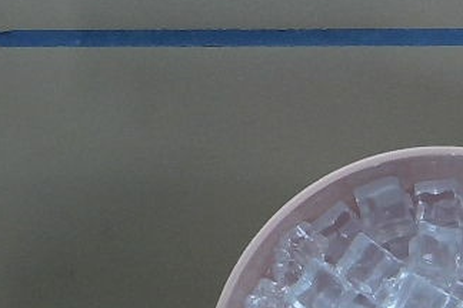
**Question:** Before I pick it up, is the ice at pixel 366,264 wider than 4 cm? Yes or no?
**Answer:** No

